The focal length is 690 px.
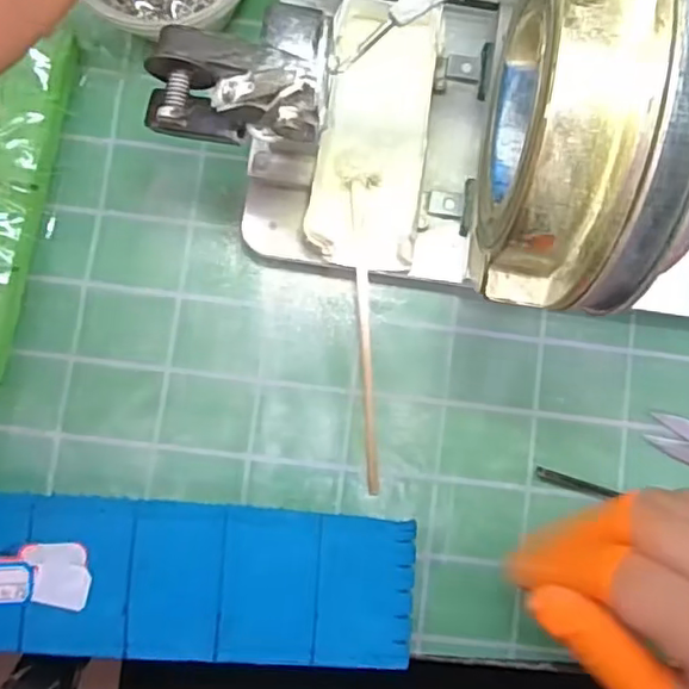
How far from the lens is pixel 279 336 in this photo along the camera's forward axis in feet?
1.172

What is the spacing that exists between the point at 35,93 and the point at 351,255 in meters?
0.180

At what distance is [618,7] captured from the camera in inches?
6.74

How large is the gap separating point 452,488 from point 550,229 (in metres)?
0.194

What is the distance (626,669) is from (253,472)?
0.611ft

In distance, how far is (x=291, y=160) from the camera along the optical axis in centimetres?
33.3

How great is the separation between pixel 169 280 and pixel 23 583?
6.03 inches

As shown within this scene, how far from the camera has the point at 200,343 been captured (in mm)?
356

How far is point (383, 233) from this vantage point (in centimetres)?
33.8

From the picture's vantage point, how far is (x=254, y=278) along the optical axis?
358 millimetres

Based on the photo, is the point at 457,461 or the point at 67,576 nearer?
the point at 67,576

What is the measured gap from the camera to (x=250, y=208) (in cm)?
33.8

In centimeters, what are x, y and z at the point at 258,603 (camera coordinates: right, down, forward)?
(-3.9, 11.7, 32.9)

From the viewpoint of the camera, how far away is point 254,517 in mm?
332

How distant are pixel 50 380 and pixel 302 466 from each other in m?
0.132

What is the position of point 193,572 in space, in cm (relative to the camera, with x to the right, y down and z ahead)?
(-6.8, 10.3, 32.9)

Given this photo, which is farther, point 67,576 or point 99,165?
point 99,165

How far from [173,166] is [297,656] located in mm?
246

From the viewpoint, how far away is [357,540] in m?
0.331

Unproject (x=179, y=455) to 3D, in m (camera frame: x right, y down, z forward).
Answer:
(-0.082, 0.054, 0.354)
